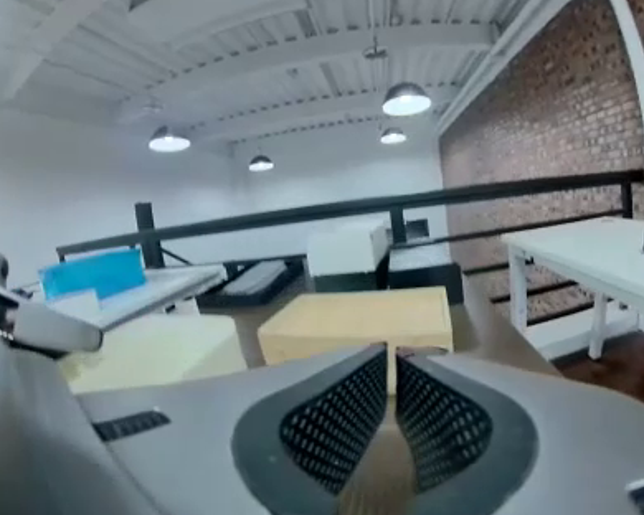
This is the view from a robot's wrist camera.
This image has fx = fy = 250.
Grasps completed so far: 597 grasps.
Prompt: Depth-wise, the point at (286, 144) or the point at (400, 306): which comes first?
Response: the point at (400, 306)

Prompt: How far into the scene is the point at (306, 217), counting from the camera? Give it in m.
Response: 1.22 m

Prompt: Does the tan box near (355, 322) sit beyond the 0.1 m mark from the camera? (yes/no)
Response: yes

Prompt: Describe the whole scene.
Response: A gripper points toward several box-like objects in a room with white walls and a brick wall on the right. A dark railing runs across the view, with white tables on either side. Dome-shaped lamps hang from the white ceiling.

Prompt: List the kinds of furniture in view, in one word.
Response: Tables

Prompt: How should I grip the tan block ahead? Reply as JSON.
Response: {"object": "tan block", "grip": "open the jaws and close on opposite sides if it fits", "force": "gentle", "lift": "slowly and level"}

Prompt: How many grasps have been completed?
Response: So far, 597 grasps have been completed.

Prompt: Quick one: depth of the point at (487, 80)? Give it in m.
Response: 2.34 m

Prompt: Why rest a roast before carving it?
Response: Resting a roast helps it keep more of its juices when it is cut.

